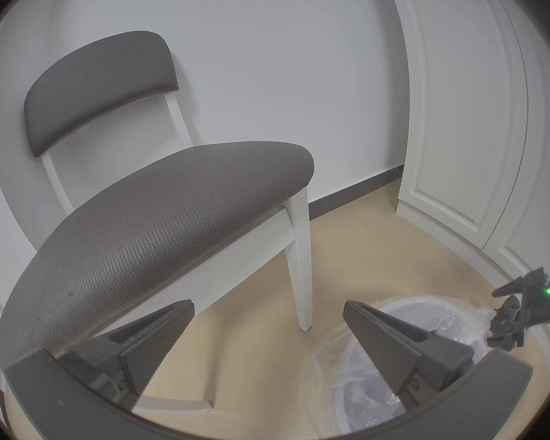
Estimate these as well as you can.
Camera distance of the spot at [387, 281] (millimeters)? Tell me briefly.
It's about 448 mm away.

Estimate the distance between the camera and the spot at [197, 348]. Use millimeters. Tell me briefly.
369 mm.

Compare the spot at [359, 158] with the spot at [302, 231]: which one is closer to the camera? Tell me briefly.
The spot at [302, 231] sits closer.

